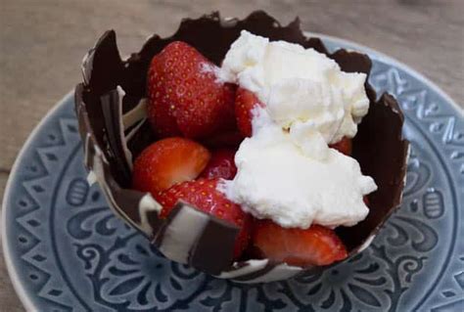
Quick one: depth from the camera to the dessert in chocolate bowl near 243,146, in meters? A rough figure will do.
0.35

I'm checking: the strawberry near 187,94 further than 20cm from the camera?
Yep

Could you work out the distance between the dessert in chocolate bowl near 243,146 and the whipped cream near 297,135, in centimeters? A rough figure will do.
2

